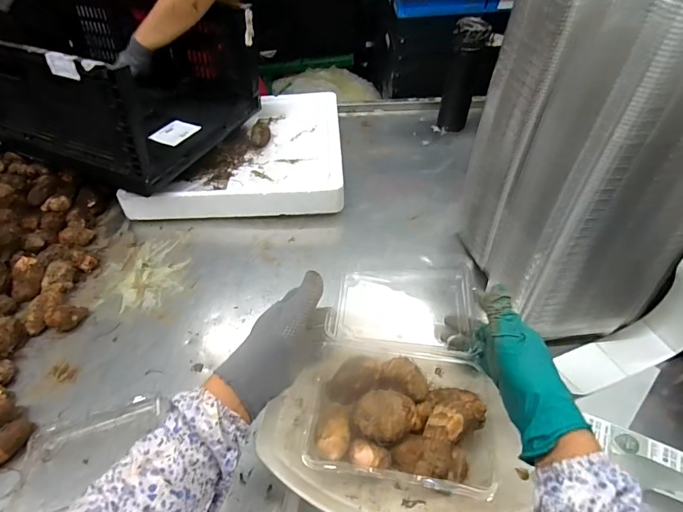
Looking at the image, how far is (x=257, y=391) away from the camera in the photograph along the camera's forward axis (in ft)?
1.206

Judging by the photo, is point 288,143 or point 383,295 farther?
point 288,143

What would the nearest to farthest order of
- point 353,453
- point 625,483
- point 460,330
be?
point 625,483
point 353,453
point 460,330

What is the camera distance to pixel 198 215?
0.812 m

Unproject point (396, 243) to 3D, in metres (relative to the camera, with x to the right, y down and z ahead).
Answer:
(0.099, -0.023, 0.796)

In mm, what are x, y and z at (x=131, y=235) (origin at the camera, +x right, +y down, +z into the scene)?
(-422, -42, 813)

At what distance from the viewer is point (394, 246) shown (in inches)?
31.16

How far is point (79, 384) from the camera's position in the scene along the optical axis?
60.5 cm

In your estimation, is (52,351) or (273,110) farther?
(273,110)

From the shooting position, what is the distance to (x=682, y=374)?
2.144ft

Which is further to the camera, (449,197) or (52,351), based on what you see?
(449,197)

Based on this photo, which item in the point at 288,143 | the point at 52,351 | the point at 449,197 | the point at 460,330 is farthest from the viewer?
the point at 288,143

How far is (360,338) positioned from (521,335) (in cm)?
17.4

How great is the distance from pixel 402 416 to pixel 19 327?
2.071 ft

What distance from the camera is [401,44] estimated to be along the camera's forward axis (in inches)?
43.30

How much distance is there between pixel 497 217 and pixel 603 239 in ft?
0.508

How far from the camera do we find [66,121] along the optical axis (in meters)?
0.737

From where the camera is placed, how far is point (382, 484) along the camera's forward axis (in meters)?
0.427

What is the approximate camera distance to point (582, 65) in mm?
454

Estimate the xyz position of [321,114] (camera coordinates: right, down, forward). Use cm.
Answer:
(-5.2, -34.7, 104.1)

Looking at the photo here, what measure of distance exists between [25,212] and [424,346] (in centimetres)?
78.5

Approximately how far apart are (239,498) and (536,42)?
0.656 meters

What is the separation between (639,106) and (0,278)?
906 mm
